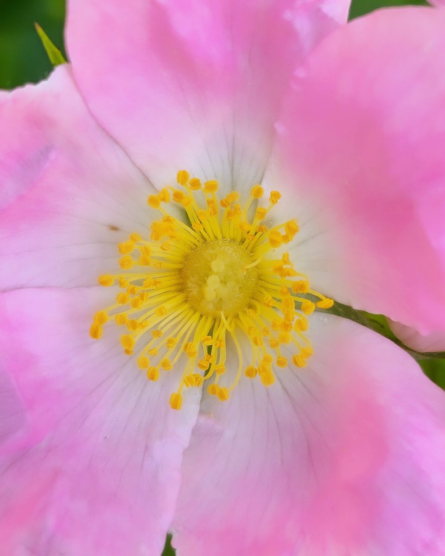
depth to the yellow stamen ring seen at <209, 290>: 3.2 inches.
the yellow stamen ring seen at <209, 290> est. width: 0.8 inches.
